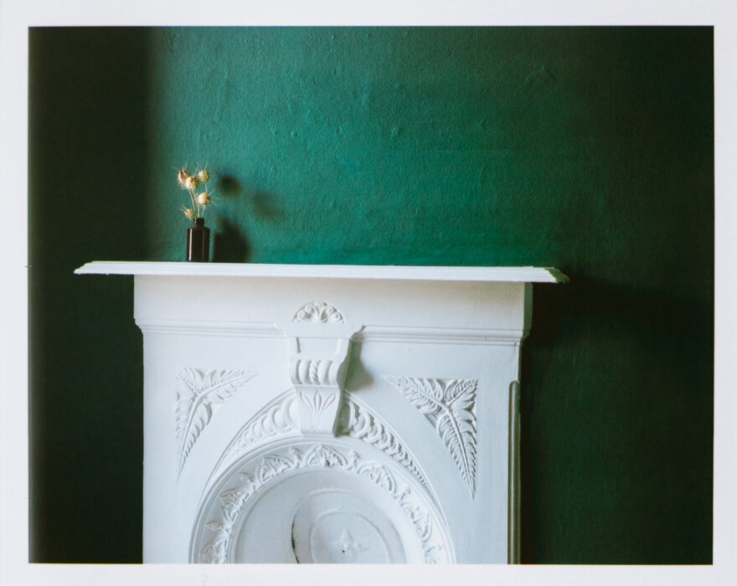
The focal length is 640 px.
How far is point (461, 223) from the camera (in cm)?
130.9
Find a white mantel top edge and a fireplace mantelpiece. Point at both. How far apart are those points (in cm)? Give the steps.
White mantel top edge: at (326, 270), depth: about 118.2 cm
Fireplace mantelpiece: at (330, 408), depth: about 129.9 cm
Difference across the image: about 27.4 cm
Depth difference = 129.9 - 118.2 = 11.7 cm
Total distance = sqrt(difference across the image^2 + depth difference^2) = sqrt(27.4^2 + 11.7^2) = 29.8 cm
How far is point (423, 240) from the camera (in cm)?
131.7
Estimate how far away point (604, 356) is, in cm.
129.9
